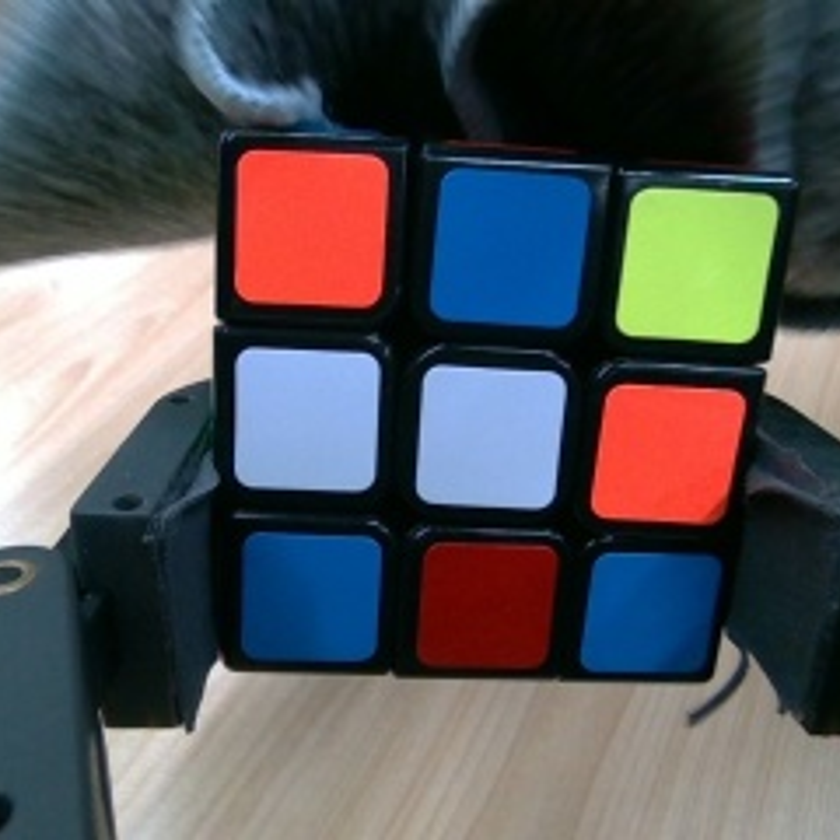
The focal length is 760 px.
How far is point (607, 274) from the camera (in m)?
0.080
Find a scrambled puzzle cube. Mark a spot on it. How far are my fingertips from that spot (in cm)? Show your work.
Where the fingertips would meet: pixel (448, 470), depth ≈ 11.4 cm
Scrambled puzzle cube: pixel (495, 306), depth ≈ 8.1 cm
Forward = object depth − fingertip depth = 8.1 − 11.4 = -3.3 cm
Right of the fingertips ≈ 0.2 cm
Down from the fingertips ≈ -2.0 cm
Straight-line distance = √(forward² + right² + down²) = √((-3.3)² + 0.2² + (-2.0)²) = 3.9 cm
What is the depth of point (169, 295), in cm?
34.6
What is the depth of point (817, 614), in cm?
7.4
